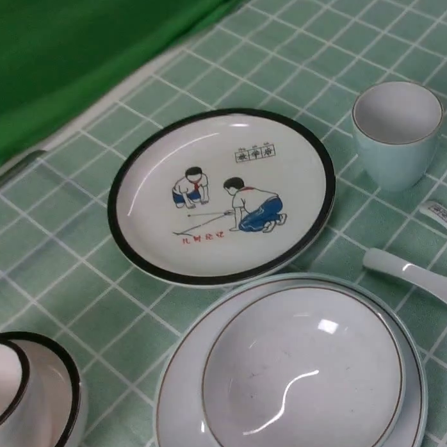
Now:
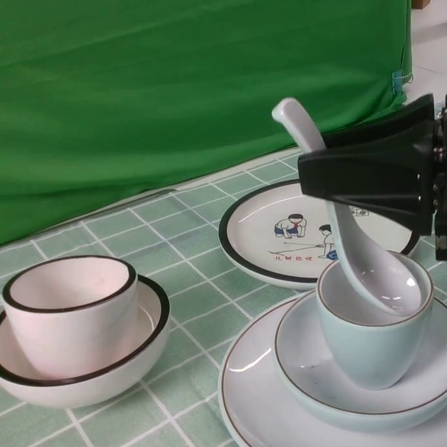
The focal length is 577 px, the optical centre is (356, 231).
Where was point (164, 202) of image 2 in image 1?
[35, 175]
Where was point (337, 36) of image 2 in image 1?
out of view
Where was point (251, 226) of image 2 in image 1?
[146, 197]
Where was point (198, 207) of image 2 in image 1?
[77, 176]
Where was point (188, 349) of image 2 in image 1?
[114, 387]
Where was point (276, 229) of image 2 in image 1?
[175, 196]
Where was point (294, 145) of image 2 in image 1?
[168, 46]
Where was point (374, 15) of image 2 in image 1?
out of view
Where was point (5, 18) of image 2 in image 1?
out of view
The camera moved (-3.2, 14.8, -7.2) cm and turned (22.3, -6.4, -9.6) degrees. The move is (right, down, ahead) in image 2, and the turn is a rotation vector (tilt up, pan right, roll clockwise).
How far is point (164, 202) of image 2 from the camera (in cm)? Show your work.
Match in image 1: (35, 175)
Lens distortion: small
Without the rotation = (35, 175) rotated by (-22.3, 6.4, 9.6) degrees = (104, 353)
Parallax in y = 353 - 202 = 151 px
Pixels from centre = 353 - 231 = 122 px
Depth = (focal length · move down - pixels from centre · move ahead) / parallax = (577 · 14.8 - 122 · (-7.2)) / 151 = (8539.6 - (-878.4)) / 151 = 9418 / 151 = 62.4 cm
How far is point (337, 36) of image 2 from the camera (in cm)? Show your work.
Match in image 1: out of view, so can't triangulate
Depth by eye ≈ 75.2 cm
